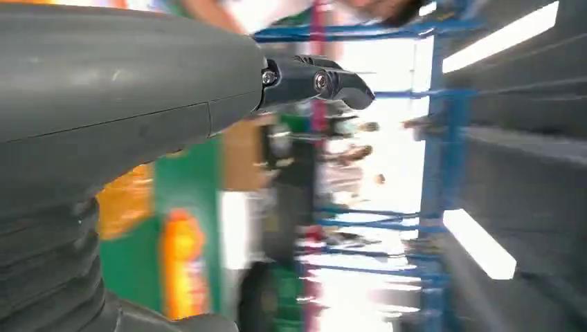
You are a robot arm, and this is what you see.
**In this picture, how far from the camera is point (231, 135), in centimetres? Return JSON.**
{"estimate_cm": 83.0}

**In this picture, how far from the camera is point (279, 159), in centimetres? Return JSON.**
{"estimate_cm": 84.5}

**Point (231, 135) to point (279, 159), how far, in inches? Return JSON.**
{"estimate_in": 5.9}

